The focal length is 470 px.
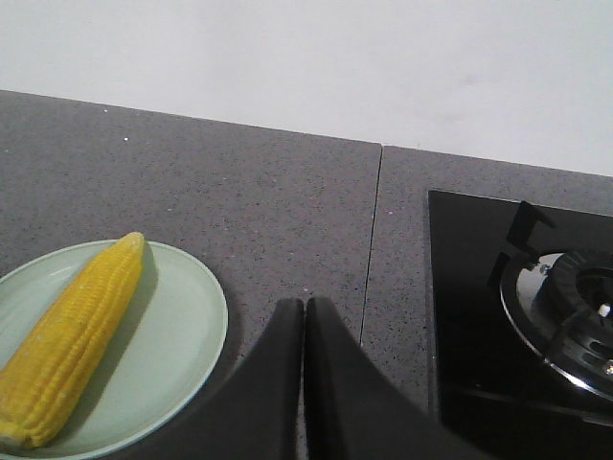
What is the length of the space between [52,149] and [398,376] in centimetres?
50.8

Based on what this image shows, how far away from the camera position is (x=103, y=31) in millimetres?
639

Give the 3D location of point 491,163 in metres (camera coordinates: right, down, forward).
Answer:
(0.245, -0.069, 0.635)

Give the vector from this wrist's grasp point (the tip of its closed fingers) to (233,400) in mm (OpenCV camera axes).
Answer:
(-11, -2, -47)

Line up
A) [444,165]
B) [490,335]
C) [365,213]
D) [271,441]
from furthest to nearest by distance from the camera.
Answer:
[444,165] > [365,213] > [490,335] > [271,441]

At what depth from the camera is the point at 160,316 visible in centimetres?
38.5

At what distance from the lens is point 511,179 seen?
0.604 metres

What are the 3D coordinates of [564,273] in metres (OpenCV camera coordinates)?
(0.224, 0.051, 0.417)

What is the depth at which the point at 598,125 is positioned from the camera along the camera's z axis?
23.52 inches

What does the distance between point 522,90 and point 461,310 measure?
0.320 meters

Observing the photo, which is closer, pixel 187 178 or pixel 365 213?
pixel 365 213

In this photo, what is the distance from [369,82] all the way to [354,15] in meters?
0.085

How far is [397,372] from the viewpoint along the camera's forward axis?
1.160 feet

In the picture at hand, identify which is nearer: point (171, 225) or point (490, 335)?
point (490, 335)

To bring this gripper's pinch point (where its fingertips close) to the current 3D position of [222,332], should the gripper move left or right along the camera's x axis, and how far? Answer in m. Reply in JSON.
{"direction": "left", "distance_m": 0.062}

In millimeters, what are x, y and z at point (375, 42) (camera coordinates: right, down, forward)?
(84, -212, 584)

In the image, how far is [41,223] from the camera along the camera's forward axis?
485mm

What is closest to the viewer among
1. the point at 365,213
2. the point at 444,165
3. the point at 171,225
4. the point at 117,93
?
the point at 171,225

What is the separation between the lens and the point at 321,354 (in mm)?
90

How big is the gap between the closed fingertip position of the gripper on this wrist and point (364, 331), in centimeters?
27.6

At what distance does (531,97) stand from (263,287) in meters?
0.414

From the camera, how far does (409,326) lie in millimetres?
395

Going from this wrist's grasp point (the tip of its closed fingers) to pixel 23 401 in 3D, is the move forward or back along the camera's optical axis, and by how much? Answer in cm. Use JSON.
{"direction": "forward", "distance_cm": 16.1}

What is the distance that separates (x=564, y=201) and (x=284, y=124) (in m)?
0.373

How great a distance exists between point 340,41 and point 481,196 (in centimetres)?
25.6

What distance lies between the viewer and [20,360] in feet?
0.984

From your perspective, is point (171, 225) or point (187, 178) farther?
point (187, 178)
